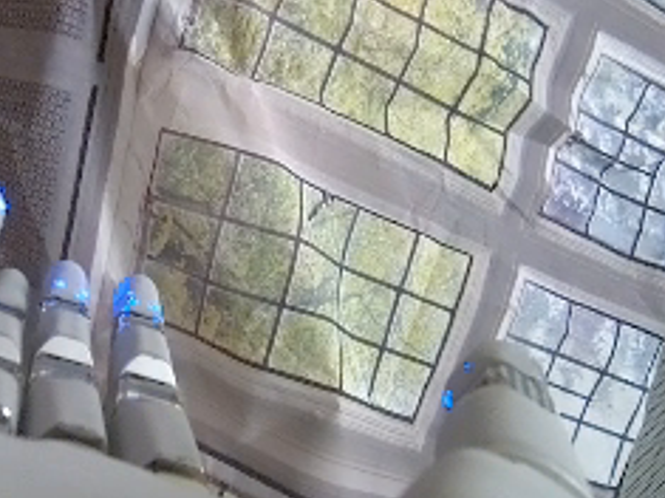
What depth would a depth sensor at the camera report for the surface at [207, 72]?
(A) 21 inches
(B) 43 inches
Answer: A
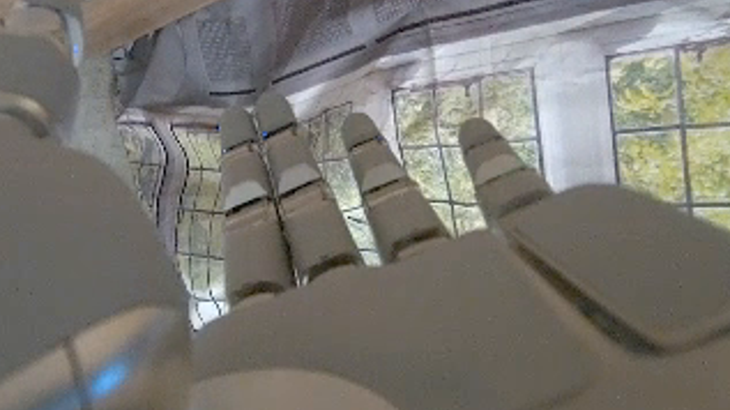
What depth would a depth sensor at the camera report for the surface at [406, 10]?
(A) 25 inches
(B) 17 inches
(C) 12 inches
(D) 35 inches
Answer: A
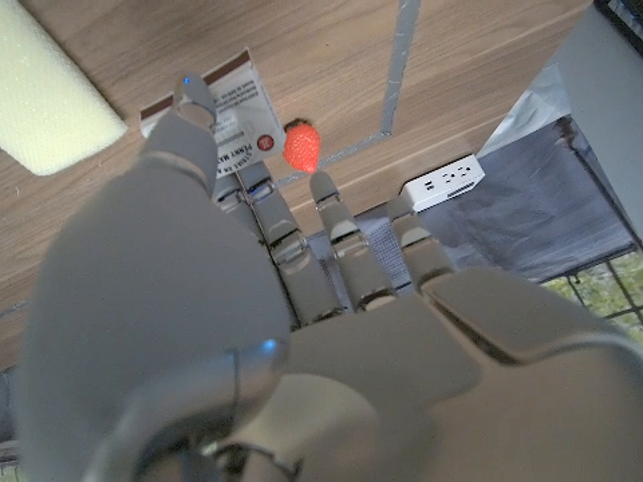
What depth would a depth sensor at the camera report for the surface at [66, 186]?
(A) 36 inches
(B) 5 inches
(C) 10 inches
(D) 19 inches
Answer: C
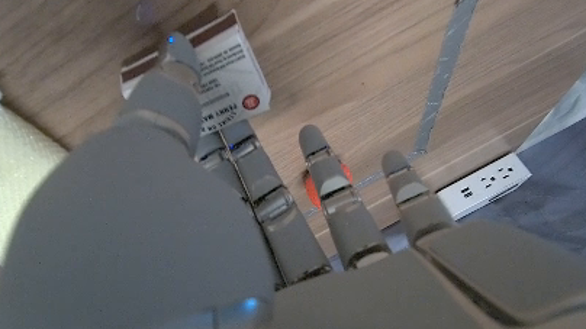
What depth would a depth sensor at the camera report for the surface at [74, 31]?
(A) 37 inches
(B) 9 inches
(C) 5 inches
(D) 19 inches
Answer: C
